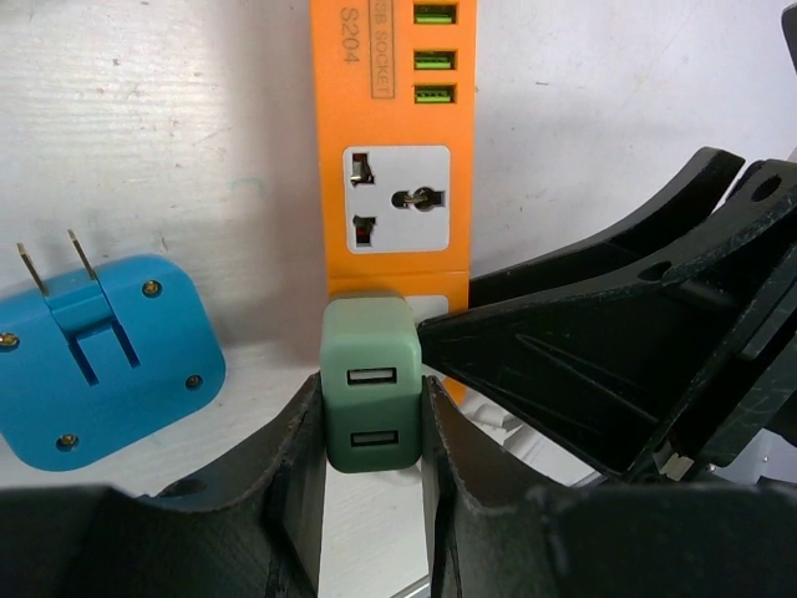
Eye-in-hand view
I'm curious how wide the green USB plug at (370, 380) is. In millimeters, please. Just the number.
25

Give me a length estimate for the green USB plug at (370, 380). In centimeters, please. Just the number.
5

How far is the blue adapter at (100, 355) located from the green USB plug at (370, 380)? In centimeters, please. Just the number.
9

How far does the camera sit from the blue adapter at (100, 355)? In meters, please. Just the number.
0.15

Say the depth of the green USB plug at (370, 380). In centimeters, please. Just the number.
12

